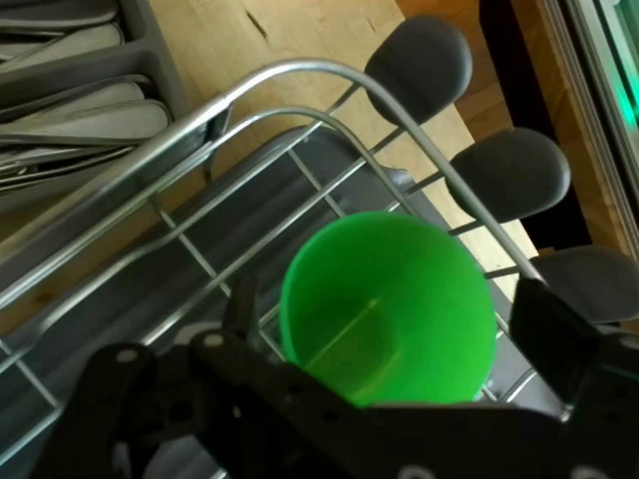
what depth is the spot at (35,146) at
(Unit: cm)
24.3
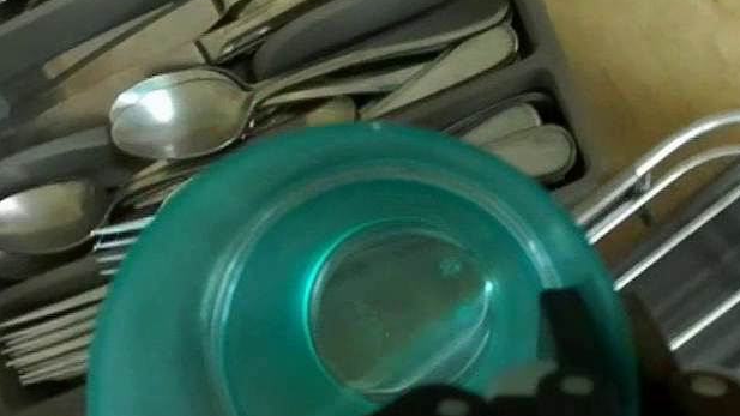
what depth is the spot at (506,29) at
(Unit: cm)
40.1
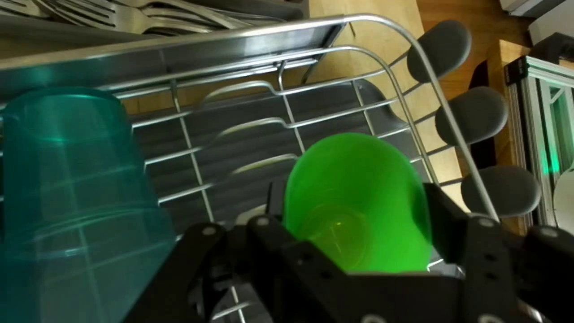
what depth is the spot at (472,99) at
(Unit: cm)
25.2
